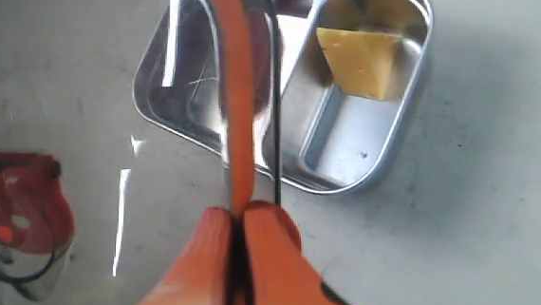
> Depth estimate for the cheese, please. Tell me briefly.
The cheese is at a depth of 32.4 centimeters.
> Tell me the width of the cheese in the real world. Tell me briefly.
The cheese is approximately 4.9 centimeters in width.
